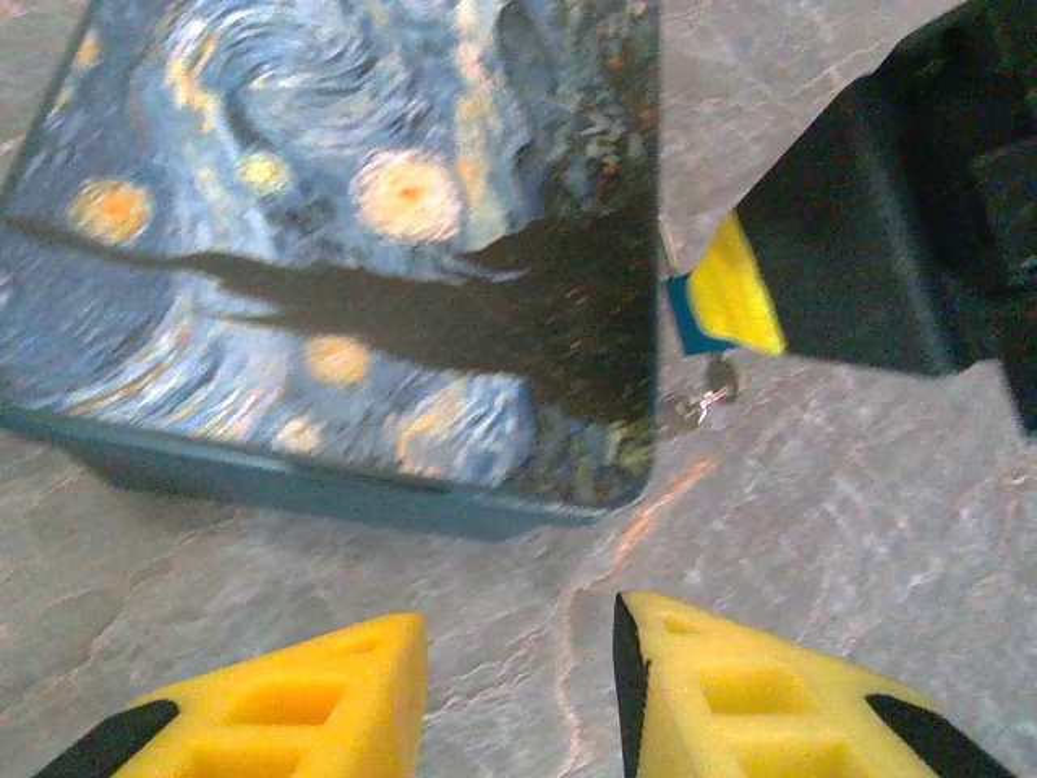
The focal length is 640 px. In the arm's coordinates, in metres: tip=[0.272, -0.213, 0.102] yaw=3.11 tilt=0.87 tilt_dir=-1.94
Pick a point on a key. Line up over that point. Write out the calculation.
Key: pixel (712, 394)
Spot straight below the gripper: (481, 627)
Offset right in the picture ≈ 0.112 m
Offset up in the picture ≈ 0.081 m
Picture right, in the arm's axes = (cos(yaw), sin(yaw)) = (cos(3.11), sin(3.11)) = (-1.000, 0.032)
Picture up, in the arm's axes = (-sin(yaw), cos(yaw)) = (-0.032, -1.000)
Move = offset right × picture right + offset up × picture up = 0.112 × (-1.000, 0.032) + 0.081 × (-0.032, -1.000) = (-0.115, -0.077) m
Goal = tip + move = (0.272, -0.213) + (-0.115, -0.077) = (0.157, -0.290) m
Length of the move = √((-0.115)² + (-0.077)²) = 0.138 m
Lined up before the move (within 0.02 m)? 0.138 ≥ 0.02, so no
